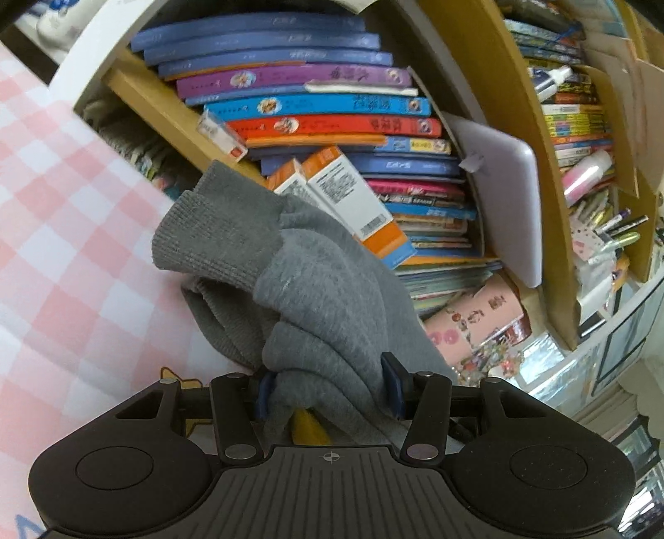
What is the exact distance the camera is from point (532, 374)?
640 mm

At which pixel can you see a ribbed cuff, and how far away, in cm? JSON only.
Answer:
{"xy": [208, 232], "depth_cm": 13.2}

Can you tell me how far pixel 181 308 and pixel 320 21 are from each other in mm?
289

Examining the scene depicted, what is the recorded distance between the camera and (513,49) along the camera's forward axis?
0.624ft

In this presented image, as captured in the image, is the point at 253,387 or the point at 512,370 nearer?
the point at 253,387

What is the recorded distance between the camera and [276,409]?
11.6 centimetres

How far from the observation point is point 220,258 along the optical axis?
0.420 ft

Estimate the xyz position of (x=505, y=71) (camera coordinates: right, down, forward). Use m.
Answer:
(0.176, -0.219, 0.222)

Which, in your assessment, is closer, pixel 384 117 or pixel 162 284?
pixel 162 284

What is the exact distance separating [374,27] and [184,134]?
0.916ft

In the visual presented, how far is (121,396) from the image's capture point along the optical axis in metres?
0.10

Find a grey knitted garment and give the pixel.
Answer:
(316,290)

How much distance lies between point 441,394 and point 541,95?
14.94 inches

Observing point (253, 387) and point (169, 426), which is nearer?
point (169, 426)

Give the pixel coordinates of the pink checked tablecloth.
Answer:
(61,215)

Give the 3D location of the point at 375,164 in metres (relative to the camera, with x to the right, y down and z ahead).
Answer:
(0.048, -0.136, 0.327)

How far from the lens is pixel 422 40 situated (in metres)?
0.28

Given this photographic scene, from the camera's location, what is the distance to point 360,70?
0.26 metres

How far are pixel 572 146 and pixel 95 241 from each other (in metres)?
0.57

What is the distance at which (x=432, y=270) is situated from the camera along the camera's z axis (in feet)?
1.43
